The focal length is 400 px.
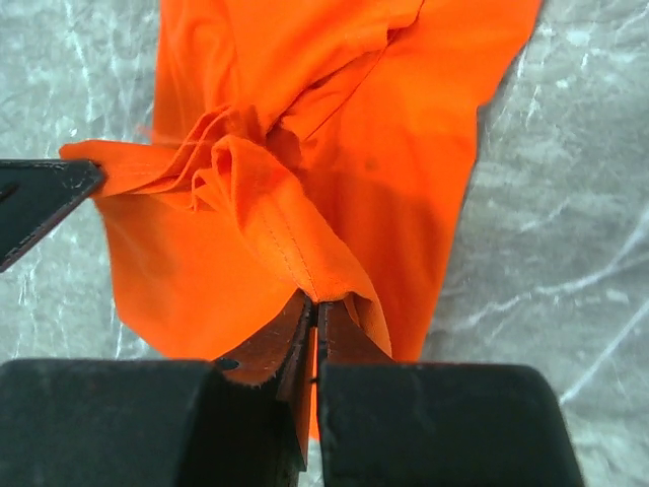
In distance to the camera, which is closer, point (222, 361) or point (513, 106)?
point (222, 361)

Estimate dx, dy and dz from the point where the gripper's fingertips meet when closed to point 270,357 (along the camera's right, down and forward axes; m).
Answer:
(-0.007, 0.005, -0.070)

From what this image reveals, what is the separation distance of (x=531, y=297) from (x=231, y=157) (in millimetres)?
160

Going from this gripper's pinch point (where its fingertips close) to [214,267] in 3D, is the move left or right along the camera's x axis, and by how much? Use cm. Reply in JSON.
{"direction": "left", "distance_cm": 6.6}

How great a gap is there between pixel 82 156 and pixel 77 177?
18 mm

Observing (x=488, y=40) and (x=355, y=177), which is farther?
(x=355, y=177)

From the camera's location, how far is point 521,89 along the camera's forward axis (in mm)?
181

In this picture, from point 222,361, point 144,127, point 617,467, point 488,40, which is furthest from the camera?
point 144,127

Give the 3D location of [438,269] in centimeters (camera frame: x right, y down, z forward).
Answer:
(5.5, 1.4, 20.6)

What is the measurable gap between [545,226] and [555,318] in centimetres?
4.6

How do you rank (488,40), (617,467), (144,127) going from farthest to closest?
(144,127)
(617,467)
(488,40)

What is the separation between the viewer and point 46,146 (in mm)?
331

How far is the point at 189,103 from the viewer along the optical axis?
0.239 m

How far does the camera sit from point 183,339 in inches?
10.32

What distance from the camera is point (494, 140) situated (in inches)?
7.48

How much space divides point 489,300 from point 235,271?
5.62 inches

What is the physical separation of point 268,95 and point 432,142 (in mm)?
86

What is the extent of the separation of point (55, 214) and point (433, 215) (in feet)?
0.623

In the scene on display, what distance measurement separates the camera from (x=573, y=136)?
0.176 m

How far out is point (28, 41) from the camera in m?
0.311

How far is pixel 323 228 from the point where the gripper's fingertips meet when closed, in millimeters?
25

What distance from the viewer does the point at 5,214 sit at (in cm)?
18.6

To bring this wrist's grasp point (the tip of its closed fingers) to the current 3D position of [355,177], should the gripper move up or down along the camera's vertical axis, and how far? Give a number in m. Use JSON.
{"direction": "up", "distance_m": 0.053}

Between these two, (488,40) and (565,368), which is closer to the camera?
(488,40)

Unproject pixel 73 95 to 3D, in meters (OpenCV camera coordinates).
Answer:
(-0.200, -0.112, 0.304)

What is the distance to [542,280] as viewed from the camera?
19.5 centimetres

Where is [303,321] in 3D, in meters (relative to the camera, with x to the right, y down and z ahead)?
(-0.007, 0.021, 0.103)
